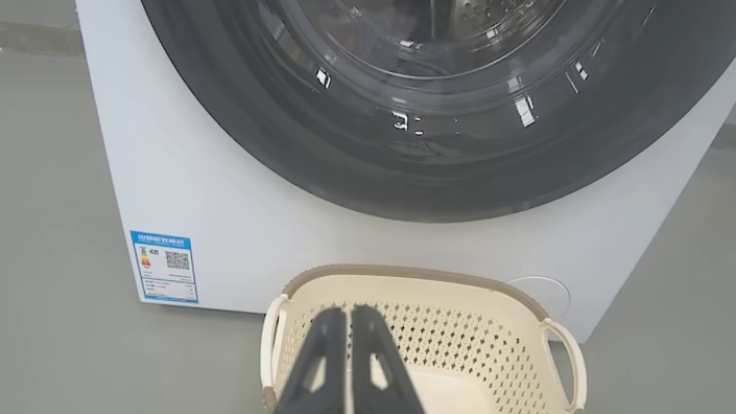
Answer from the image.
Work out how far the surface at (129,308) is from the camera's viewpoint. I need it in meters. ~0.615 metres
Let me check the distance from the surface at (555,98) to the surface at (270,202). I need it in meters. ~0.279 metres
The surface at (495,246) to the surface at (120,109), how far? I need it in meters. ~0.389 metres
When you look at this photo, can you tell me which of the two, the surface at (84,152) or the surface at (120,109), is positioned farther away from the camera that took it? the surface at (84,152)
Depth reading at the surface at (495,246)? I need it in meters. ~0.545 metres
Which is farther out, the surface at (555,98) or the surface at (270,202)? the surface at (270,202)
The surface at (64,132) — depth? I need it in meters. ~0.907 metres
